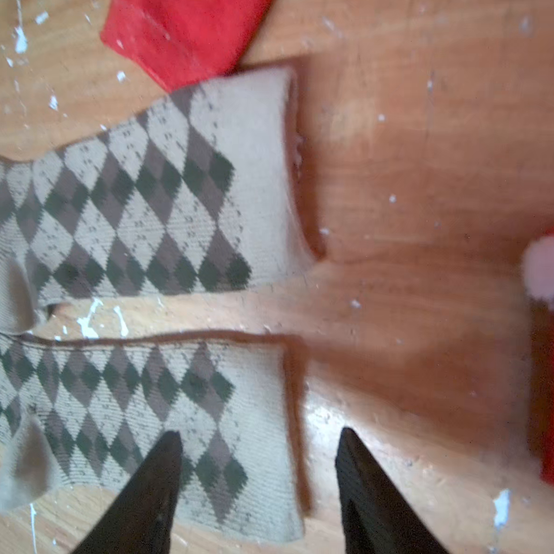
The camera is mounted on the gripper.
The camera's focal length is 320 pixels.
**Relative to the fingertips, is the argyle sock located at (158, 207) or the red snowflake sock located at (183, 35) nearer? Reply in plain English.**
Looking at the argyle sock located at (158, 207) and the red snowflake sock located at (183, 35), the one closer to the robot's fingers is the argyle sock.

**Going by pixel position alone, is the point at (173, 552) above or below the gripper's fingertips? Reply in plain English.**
The point at (173, 552) appears below the gripper's fingertips in the photo.

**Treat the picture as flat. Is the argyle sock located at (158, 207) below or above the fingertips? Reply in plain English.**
The argyle sock located at (158, 207) appears above the fingertips in the picture.

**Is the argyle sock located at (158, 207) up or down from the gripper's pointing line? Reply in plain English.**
To aim directly at the argyle sock located at (158, 207), the end effector must shift, in its own frame, up.

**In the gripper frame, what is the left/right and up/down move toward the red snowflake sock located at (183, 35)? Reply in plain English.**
The sideways and vertical offset from the gripper's axis to the red snowflake sock located at (183, 35) is 0.033 m left and 0.110 m up.

